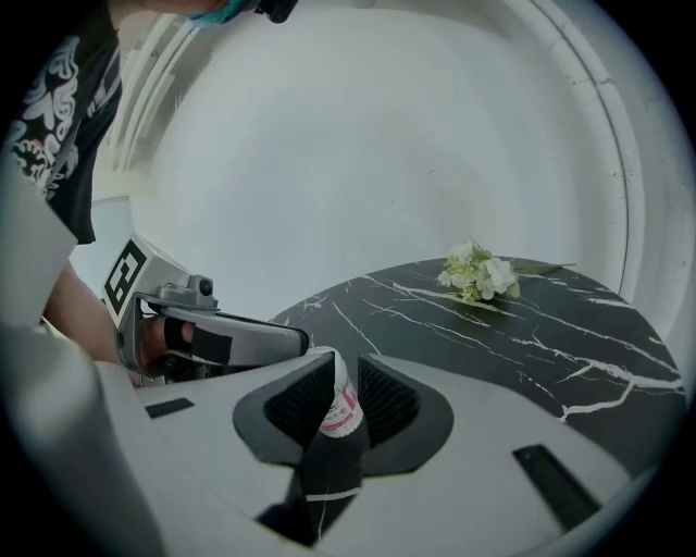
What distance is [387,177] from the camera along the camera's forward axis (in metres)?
0.500

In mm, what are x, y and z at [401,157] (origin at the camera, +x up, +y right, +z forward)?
(393, 179, 462)

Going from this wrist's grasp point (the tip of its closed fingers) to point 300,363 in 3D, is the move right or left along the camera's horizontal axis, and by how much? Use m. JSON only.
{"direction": "left", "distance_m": 0.020}

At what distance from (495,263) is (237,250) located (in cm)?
100.1

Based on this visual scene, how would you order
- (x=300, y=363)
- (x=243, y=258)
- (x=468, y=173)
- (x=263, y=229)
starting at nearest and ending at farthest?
1. (x=300, y=363)
2. (x=468, y=173)
3. (x=263, y=229)
4. (x=243, y=258)

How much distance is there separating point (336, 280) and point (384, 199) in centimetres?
36.0

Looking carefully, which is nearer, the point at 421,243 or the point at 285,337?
the point at 285,337

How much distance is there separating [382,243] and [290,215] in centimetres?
38.9

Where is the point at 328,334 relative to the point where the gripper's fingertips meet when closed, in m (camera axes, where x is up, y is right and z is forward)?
(-0.060, -0.029, 0.200)

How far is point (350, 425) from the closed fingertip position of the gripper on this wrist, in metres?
0.085

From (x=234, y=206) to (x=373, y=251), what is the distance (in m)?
0.736

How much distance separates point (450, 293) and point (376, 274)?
30.1 centimetres

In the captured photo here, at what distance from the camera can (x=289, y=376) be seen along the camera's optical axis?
0.236 feet

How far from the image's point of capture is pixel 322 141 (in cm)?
51.3

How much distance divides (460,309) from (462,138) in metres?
0.547

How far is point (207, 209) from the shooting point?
77.9 cm

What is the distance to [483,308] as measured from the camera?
8.39 inches

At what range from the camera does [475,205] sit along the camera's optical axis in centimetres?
42.9

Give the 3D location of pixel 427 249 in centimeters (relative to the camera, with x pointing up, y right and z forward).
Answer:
(9.0, 27.5, 52.9)

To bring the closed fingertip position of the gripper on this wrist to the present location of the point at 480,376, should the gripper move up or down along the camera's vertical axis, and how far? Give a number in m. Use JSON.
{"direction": "down", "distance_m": 0.050}

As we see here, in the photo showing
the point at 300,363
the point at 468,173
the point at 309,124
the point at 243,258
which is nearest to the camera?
the point at 300,363

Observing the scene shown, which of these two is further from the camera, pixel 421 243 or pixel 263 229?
pixel 263 229

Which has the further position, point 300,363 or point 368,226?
point 368,226

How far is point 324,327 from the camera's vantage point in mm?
337

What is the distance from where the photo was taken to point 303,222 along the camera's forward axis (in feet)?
2.092

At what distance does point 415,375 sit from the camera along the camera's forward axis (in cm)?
7.2

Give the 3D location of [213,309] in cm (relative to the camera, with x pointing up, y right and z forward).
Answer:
(-3.5, -14.0, 14.3)
